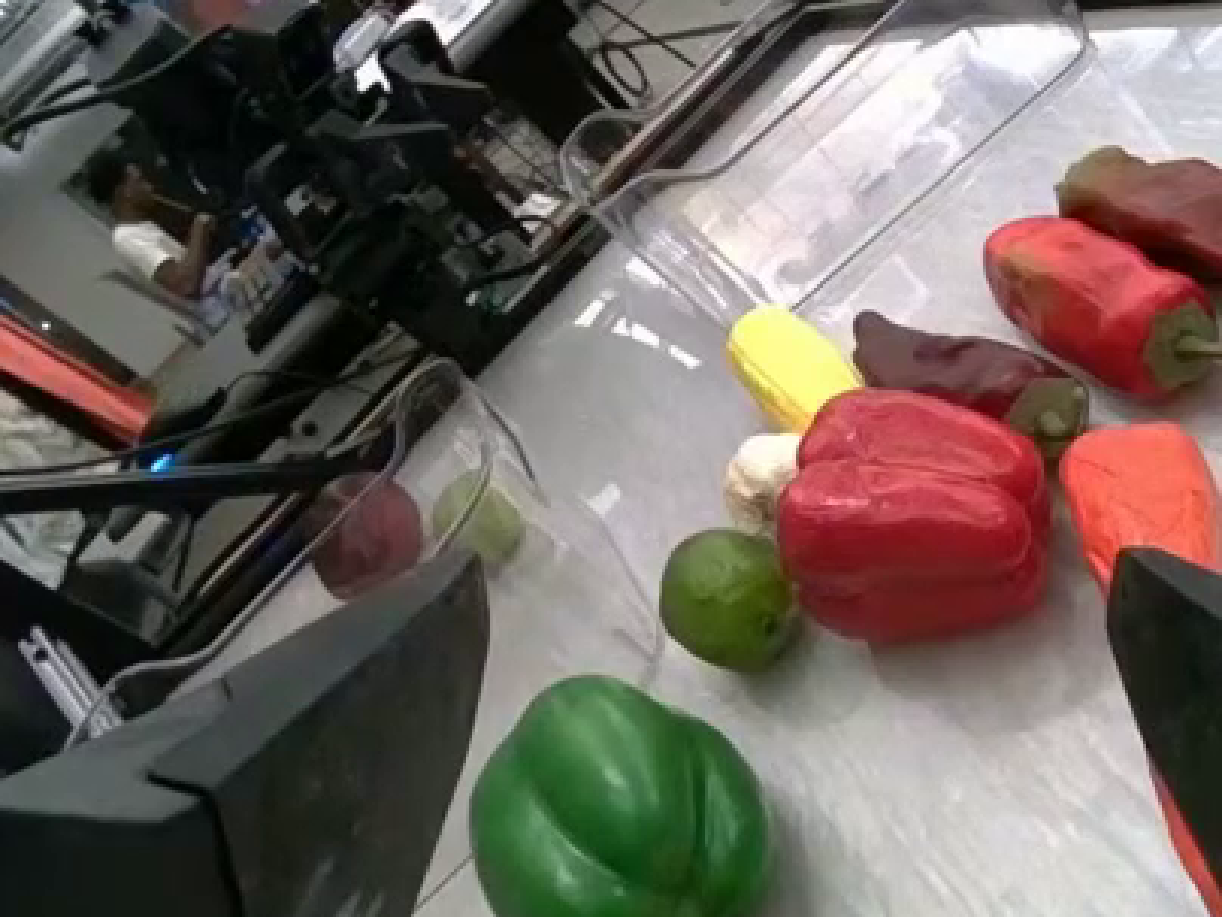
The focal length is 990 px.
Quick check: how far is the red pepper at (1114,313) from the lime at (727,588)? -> 148 millimeters
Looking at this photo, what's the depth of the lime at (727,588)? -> 324 millimeters
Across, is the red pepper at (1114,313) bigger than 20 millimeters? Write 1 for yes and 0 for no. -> 1
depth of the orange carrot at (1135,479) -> 248 millimeters
